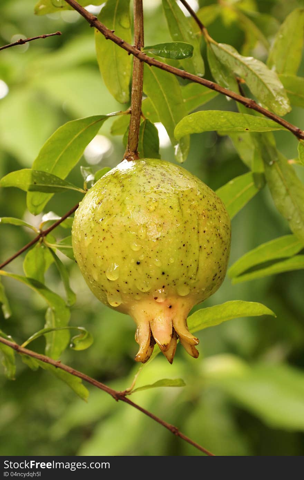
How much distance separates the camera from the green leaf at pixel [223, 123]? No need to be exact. Depth: 0.38 meters.
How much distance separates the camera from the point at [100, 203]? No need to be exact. Depth: 0.36 meters.
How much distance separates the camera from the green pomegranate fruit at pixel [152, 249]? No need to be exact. Depth: 0.34 meters.
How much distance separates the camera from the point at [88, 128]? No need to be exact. Depth: 0.43 meters.
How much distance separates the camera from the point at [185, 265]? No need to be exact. Depth: 0.35 meters.
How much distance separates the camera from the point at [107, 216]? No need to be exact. Depth: 0.35 meters.
